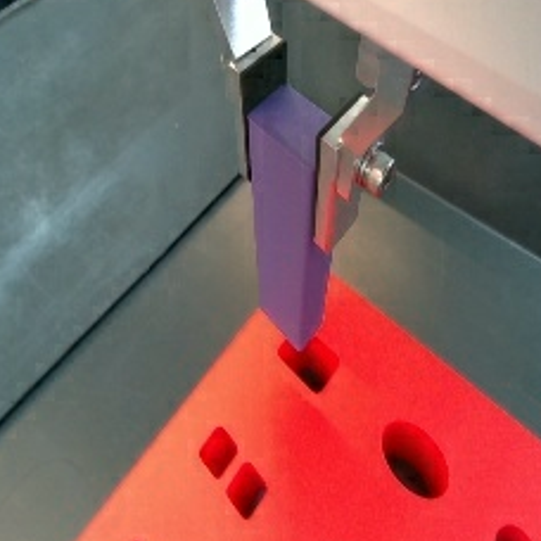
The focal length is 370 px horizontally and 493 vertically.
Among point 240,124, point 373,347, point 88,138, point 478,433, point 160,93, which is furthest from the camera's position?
point 160,93

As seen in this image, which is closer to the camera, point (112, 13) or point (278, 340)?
point (278, 340)

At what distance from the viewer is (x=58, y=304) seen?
1.061ft

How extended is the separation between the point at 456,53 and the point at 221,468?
0.731 feet

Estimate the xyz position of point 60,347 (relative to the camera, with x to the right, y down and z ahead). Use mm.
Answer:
(-182, 50, 322)

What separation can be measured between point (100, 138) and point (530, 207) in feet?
1.224

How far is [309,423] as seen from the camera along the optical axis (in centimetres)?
21.8

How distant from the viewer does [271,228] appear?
15.6 centimetres

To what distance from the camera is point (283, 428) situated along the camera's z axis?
0.219 m

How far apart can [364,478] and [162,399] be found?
0.546 feet

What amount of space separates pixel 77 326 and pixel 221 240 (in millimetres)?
141

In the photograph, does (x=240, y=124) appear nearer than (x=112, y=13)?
Yes

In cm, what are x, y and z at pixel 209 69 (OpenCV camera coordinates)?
(-6.4, -15.8, 38.8)

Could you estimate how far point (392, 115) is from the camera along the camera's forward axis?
4.02 inches

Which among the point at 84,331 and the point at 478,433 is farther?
the point at 84,331

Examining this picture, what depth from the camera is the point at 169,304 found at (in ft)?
1.103

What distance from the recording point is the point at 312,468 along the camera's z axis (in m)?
0.206

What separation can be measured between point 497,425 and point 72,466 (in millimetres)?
291

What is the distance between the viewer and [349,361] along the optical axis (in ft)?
0.759

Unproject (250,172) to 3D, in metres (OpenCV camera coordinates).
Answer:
(-0.008, -0.029, 0.146)

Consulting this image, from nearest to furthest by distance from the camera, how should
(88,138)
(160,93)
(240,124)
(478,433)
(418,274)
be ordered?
(240,124) → (478,433) → (418,274) → (88,138) → (160,93)

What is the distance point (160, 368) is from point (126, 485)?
0.312 ft

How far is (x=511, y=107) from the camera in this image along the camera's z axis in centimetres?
6.4
